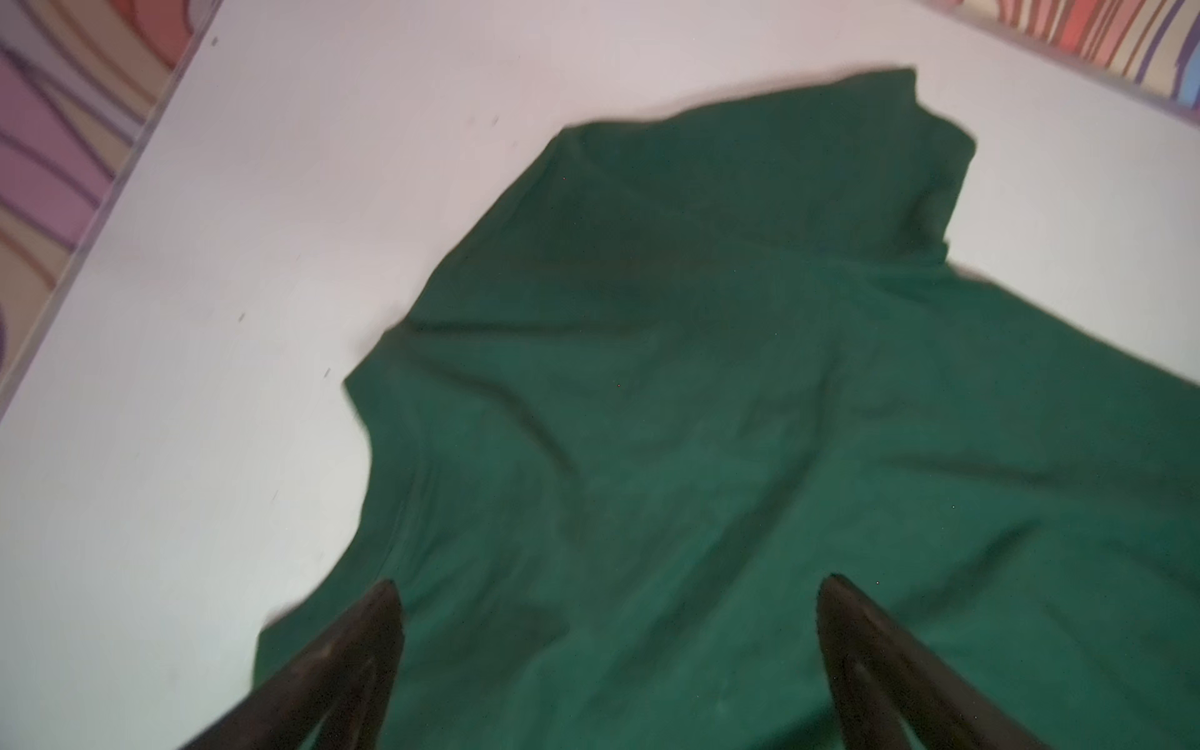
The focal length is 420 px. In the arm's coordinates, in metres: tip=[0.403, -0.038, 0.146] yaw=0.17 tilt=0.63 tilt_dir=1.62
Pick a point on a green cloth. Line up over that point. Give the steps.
Green cloth: pixel (694, 397)
Where the gripper would land: (576, 513)
Error right in the image ~ 0.065 m
Error up in the image ~ 0.058 m
Image right, in the arm's axes = (cos(yaw), sin(yaw)) = (cos(0.17), sin(0.17)) = (0.986, 0.169)
Image up, in the arm's axes = (-sin(yaw), cos(yaw)) = (-0.169, 0.986)
Move = error right * image right + error up * image up = 0.065 * (0.986, 0.169) + 0.058 * (-0.169, 0.986) = (0.054, 0.068) m
Target = tip + move = (0.403, -0.038) + (0.054, 0.068) = (0.457, 0.030) m
Distance to move = sqrt(0.054**2 + 0.068**2) = 0.087 m
Lined up before moving (within 0.02 m)? 0.087 >= 0.02, so no
